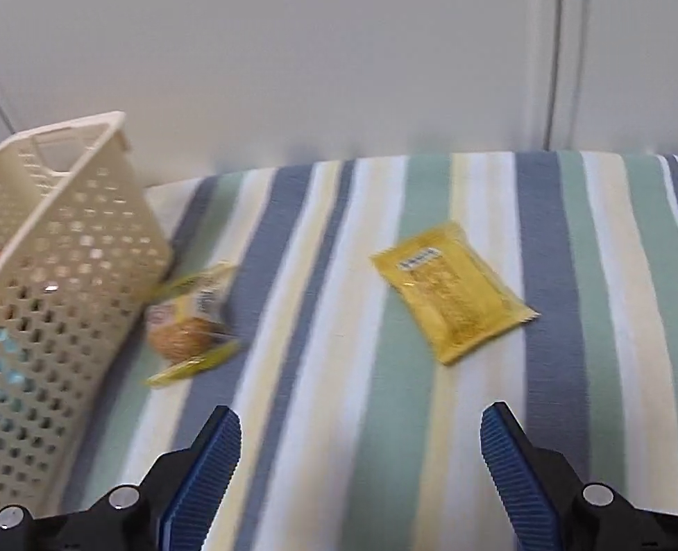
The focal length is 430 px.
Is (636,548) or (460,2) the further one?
(460,2)

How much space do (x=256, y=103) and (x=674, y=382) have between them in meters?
0.300

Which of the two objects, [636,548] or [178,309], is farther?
[178,309]

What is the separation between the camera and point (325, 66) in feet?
0.818

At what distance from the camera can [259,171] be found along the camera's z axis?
30.5 cm

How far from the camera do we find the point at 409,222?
25.1cm

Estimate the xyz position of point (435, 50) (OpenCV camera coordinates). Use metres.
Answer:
(0.056, -0.137, 0.230)

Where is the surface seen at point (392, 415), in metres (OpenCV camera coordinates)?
(0.023, 0.061, 0.179)

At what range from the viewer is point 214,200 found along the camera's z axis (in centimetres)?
29.9

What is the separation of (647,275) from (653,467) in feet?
0.357

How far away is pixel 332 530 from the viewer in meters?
0.151

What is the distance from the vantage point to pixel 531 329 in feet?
0.624

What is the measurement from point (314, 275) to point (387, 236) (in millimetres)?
48

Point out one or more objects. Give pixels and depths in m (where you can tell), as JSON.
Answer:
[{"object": "small clear-wrapped round snack", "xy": [189, 324]}, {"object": "flat yellow packet", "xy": [449, 289], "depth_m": 0.200}, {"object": "cream perforated basket", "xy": [37, 257], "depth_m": 0.163}, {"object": "striped cloth", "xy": [640, 396], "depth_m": 0.155}]

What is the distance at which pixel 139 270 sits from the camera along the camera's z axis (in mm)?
236

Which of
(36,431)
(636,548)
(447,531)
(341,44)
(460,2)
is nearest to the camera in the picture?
(636,548)

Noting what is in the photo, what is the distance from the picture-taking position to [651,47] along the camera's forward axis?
0.188 m

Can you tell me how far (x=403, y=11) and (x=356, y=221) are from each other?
13.2 cm
